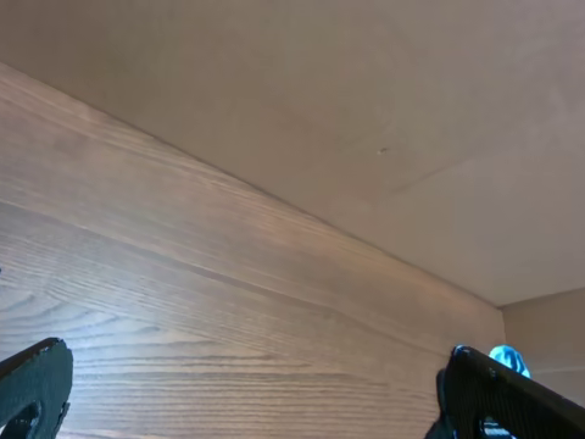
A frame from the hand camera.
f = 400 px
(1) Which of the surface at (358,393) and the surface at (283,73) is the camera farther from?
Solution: surface at (358,393)
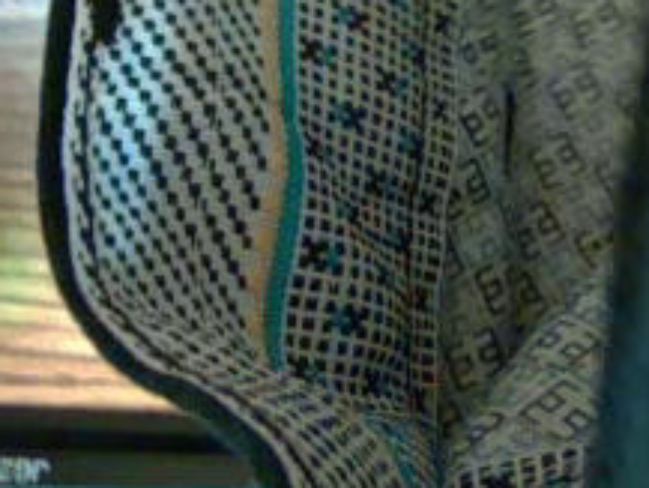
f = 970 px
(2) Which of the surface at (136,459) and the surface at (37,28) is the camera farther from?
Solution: surface at (136,459)
